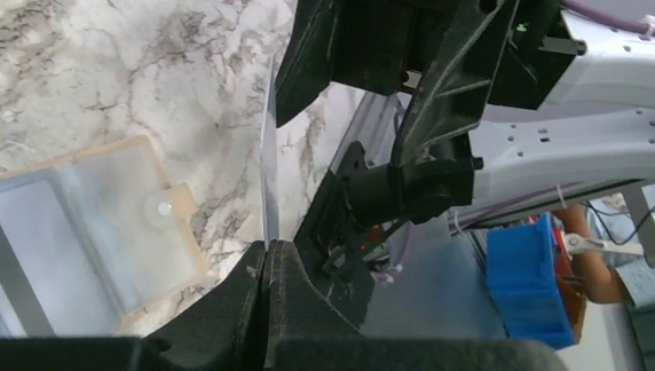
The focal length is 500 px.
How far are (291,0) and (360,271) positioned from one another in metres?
0.34

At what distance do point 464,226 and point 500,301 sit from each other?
0.17 metres

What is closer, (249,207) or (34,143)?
(34,143)

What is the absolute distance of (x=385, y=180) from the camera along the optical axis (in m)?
0.53

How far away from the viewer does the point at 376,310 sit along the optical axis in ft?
1.81

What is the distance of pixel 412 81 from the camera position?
0.937 ft

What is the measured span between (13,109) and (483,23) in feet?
0.81

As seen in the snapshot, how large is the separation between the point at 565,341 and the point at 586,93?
697 mm

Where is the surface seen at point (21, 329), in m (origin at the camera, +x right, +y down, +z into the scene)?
(-0.142, 0.067, 0.219)

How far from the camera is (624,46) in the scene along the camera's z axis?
37.3 cm

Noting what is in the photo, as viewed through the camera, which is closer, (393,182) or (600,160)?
(600,160)

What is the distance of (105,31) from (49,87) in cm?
7.2

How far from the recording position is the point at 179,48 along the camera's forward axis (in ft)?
1.32

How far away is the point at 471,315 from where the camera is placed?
2.720 ft

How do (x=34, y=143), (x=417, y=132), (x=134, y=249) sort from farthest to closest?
(x=134, y=249) > (x=34, y=143) > (x=417, y=132)

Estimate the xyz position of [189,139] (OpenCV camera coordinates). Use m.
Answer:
(-0.108, -0.036, 0.380)

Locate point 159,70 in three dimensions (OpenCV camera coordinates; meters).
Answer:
(-0.129, -0.088, 0.374)

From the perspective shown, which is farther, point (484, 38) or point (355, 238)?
point (355, 238)

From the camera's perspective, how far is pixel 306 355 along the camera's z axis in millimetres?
33

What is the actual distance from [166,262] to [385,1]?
0.661 ft

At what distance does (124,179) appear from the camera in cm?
29.5

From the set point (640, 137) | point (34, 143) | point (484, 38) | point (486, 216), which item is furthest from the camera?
point (486, 216)

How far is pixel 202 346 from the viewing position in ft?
0.23
